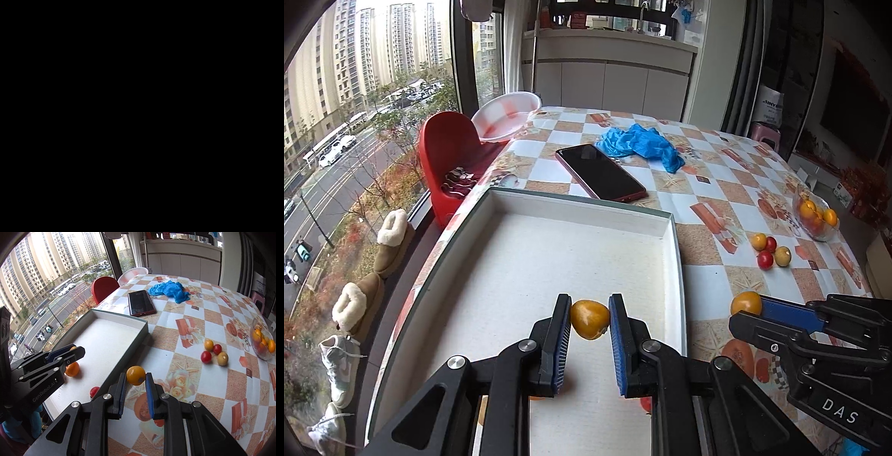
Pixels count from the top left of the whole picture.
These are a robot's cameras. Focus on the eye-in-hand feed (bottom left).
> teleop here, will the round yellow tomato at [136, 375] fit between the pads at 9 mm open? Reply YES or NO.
NO
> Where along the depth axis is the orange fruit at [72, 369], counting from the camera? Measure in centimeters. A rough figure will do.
Maybe 19 cm.
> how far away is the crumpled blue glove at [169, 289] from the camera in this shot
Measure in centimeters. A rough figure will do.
I'd say 32 cm.
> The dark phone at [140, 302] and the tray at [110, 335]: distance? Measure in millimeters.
They're about 151 mm apart.
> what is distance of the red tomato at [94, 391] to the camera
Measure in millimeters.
Around 156 mm.
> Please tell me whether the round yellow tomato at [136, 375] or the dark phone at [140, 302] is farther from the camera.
The dark phone is further away.
